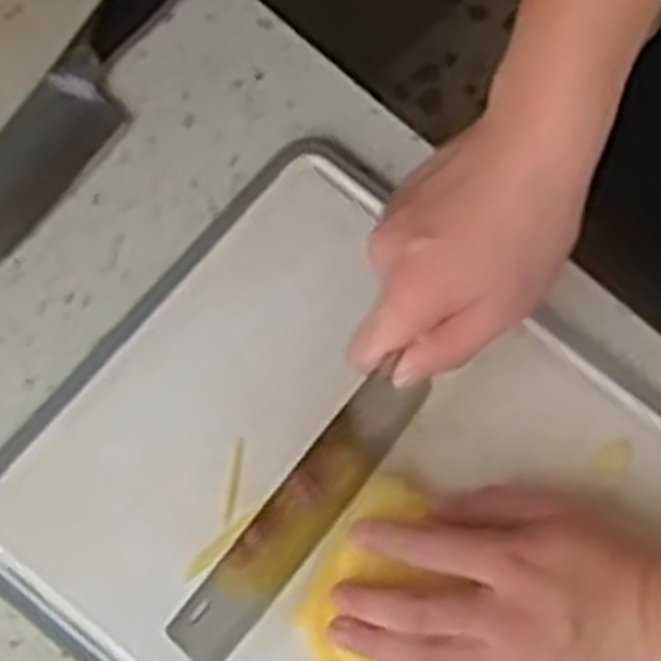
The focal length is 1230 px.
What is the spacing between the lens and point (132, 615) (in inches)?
22.99

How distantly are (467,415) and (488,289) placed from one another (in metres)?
0.119

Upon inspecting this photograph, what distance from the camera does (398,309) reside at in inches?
20.95

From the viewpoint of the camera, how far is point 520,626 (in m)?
0.534

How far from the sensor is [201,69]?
70.9 centimetres

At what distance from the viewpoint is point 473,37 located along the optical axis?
154.5 cm

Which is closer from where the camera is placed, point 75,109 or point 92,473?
point 92,473

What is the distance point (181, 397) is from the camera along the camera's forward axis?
0.626 meters

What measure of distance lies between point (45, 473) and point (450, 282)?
23.0 centimetres

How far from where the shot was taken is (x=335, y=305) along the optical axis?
63.8 centimetres

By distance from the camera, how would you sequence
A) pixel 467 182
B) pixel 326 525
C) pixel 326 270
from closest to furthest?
pixel 467 182 → pixel 326 525 → pixel 326 270

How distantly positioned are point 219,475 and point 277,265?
0.386 feet

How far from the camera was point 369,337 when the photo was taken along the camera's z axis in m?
0.538

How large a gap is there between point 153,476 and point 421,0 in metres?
0.986

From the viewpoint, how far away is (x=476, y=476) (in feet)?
2.033

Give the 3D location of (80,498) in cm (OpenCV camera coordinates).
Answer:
(-12.3, 8.2, 60.5)

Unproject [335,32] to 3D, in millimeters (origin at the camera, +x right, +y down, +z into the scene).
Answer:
(7, -325, 1405)

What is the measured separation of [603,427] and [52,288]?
0.298m

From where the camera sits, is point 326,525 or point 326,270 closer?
point 326,525

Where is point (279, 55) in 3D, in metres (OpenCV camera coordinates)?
(-0.028, -0.152, 0.712)

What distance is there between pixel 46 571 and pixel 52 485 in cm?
4.4

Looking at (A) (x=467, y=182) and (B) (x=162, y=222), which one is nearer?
(A) (x=467, y=182)

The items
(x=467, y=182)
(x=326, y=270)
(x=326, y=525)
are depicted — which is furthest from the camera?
(x=326, y=270)
